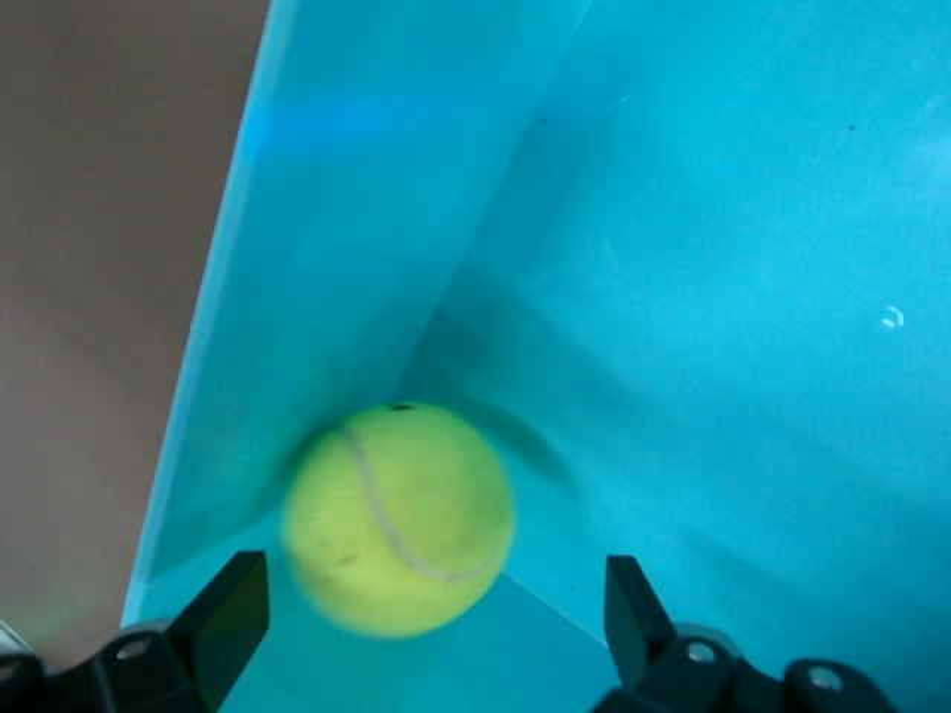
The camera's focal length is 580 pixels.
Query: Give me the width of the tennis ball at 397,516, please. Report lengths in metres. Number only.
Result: 0.064
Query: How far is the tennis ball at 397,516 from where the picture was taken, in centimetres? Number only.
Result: 14.7
